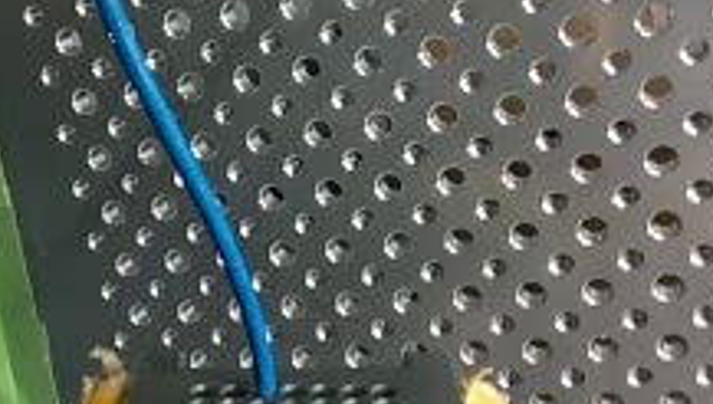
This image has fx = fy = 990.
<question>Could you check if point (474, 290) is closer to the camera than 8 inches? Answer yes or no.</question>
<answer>No</answer>
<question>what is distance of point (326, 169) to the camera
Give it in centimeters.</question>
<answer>32.1 centimeters</answer>
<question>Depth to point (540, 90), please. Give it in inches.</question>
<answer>11.7 inches</answer>
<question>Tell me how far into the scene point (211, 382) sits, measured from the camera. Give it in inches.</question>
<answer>4.8 inches</answer>
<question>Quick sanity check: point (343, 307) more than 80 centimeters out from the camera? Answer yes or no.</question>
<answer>No</answer>
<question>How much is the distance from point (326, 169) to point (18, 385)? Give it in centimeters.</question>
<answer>16.2 centimeters</answer>
